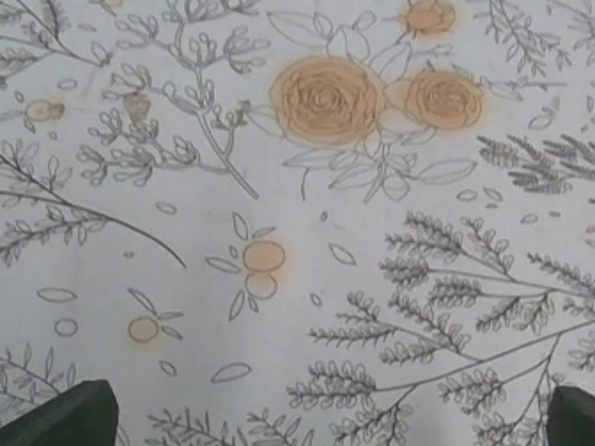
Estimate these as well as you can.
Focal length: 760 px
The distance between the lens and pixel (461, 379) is 21.5 centimeters.
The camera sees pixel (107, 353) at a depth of 21.9 centimeters.
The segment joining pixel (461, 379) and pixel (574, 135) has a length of 10.1 centimeters.
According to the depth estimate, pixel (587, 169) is 25.5 centimeters from the camera.
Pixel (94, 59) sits 27.7 centimeters from the camera.
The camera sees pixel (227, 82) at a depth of 27.2 centimeters.
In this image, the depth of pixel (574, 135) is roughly 26.2 centimeters.
